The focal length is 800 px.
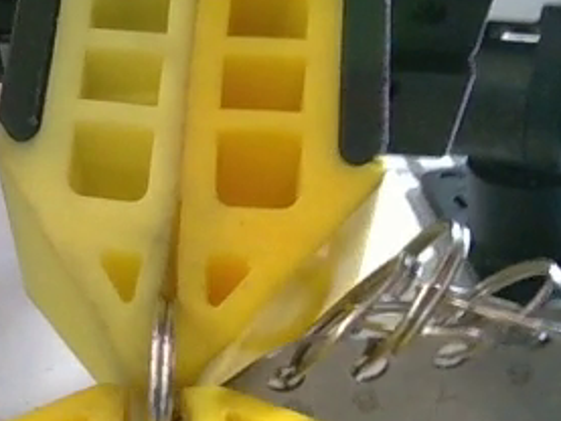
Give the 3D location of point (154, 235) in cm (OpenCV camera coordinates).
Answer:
(-1.5, 0.3, 9.6)

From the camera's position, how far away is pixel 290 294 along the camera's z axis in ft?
0.322

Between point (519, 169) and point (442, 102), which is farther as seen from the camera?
point (519, 169)

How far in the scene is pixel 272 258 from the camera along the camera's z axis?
0.096 m

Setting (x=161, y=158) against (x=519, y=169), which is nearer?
(x=161, y=158)

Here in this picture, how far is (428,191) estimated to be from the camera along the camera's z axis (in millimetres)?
559

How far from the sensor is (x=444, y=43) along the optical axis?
153 mm

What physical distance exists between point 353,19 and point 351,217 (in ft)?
0.090

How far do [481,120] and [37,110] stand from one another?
332mm

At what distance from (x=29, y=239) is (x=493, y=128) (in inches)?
13.12

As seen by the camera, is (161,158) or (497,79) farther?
(497,79)

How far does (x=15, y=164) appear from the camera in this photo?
97 mm

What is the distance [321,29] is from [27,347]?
0.414 m

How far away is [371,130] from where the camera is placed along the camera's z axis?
10.2cm

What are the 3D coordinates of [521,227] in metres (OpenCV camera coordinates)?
(0.124, 0.007, 0.446)

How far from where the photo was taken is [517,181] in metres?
0.434

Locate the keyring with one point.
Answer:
[163,355]

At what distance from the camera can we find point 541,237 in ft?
1.468
